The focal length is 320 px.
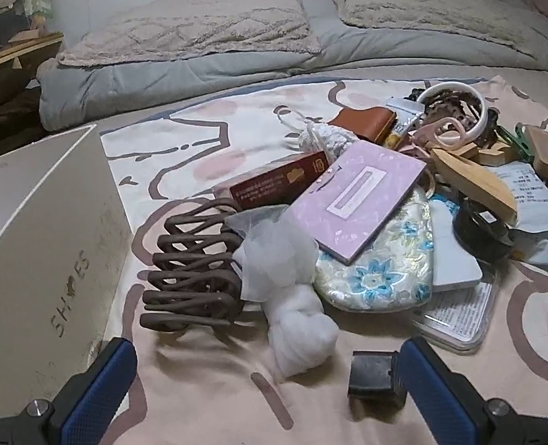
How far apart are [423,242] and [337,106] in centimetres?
32.1

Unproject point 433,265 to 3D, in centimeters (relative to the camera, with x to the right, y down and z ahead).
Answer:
(8.9, 2.2, 15.8)

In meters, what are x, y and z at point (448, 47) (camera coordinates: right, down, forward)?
(0.493, -0.508, 0.695)

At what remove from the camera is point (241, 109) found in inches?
17.87

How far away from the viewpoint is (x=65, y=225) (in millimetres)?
165

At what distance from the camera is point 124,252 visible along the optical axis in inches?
9.86

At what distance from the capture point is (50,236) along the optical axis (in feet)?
0.48

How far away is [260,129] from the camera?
1.337ft

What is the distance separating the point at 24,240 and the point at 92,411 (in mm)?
104

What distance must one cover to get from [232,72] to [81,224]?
2.058 ft

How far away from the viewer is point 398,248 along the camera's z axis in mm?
171

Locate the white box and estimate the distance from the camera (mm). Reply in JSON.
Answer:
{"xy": [12, 258], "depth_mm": 111}

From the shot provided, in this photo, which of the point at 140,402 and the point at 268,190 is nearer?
the point at 140,402

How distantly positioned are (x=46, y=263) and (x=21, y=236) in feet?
0.08

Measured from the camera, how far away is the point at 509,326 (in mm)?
144

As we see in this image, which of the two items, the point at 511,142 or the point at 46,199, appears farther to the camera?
the point at 511,142

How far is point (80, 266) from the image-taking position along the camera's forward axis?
17.7 centimetres

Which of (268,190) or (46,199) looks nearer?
(46,199)
